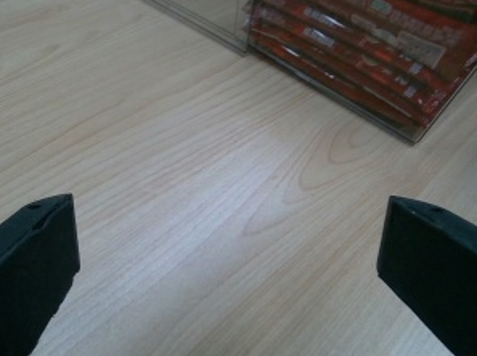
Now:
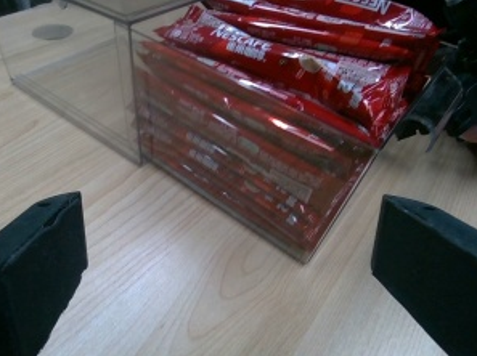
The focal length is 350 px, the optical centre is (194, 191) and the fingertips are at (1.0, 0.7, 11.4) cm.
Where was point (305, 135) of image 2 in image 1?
out of view
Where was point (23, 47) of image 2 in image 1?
out of view
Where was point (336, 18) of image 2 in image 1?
out of view
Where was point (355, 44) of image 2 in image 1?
out of view
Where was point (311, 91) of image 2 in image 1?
out of view
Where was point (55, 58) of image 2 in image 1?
out of view
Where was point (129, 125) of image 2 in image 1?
[241, 9]
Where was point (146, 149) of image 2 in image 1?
[253, 38]
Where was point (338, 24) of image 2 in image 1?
out of view
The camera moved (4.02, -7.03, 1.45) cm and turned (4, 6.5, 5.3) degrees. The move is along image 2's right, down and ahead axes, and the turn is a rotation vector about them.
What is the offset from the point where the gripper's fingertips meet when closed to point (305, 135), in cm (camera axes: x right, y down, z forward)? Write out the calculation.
Same point in image 1: out of view, so can't triangulate
Estimated depth ≈ 16.8 cm
Right of the camera = (x − centre x) × depth ÷ focal length = (305 − 194) × 16.8 ÷ 350 = 5.3 cm
Down from the camera = (y − centre y) × depth ÷ focal length = (135 − 191) × 16.8 ÷ 350 = -2.7 cm
Offset = (right, down, depth) − fingertips = (5.3, -2.7, 16.8) − (1.0, 0.7, 11.4) = (4.3, -3.4, 5.4) cm
Between the fingers? no
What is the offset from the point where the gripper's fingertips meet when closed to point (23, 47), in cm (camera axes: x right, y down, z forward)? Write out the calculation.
Same point in image 1: out of view, so can't triangulate
Estimated depth ≈ 28.9 cm
Right of the camera ≈ -14.3 cm
Down from the camera ≈ -12.0 cm
Offset = (right, down, depth) − fingertips = (-14.3, -12.0, 28.9) − (1.0, 0.7, 11.4) = (-15.3, -12.7, 17.5) cm
Between the fingers? no
